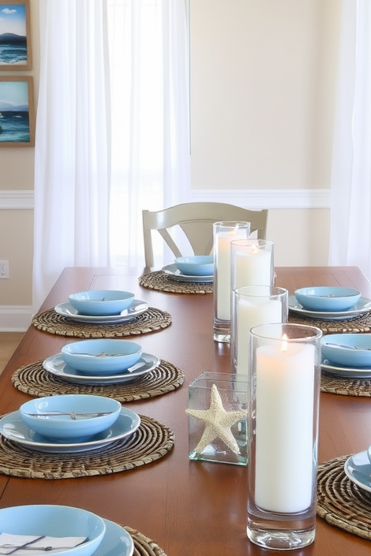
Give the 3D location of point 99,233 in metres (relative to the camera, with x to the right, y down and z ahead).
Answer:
(-0.45, -0.23, 5.00)

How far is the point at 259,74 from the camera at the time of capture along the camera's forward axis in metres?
5.04

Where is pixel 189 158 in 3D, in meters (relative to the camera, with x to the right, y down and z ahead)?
(0.02, -0.63, 5.02)

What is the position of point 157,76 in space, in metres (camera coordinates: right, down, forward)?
(-0.14, -1.04, 4.93)

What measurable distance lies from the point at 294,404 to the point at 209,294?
1575 millimetres

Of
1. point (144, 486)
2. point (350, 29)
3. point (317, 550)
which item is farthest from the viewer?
point (350, 29)

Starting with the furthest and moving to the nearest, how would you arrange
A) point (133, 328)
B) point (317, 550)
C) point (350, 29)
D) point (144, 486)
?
point (350, 29) > point (133, 328) > point (144, 486) > point (317, 550)

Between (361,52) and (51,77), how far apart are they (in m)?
1.59

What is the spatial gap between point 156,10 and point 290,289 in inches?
102

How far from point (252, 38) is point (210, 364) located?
329 centimetres

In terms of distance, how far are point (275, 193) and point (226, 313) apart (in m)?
3.01

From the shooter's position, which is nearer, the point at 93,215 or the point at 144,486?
the point at 144,486

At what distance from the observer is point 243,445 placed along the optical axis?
5.02 ft

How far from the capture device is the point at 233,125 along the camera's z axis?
5101 mm

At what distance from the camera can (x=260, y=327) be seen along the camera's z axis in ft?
4.04

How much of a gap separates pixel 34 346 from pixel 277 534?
1.11 metres

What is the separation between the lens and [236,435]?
1.53 m

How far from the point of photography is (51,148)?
4.93 metres

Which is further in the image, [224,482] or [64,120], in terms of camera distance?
[64,120]

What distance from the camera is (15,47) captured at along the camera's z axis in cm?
501

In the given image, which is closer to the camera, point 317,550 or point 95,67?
point 317,550

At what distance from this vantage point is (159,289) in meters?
2.80

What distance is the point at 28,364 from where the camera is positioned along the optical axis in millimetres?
2069
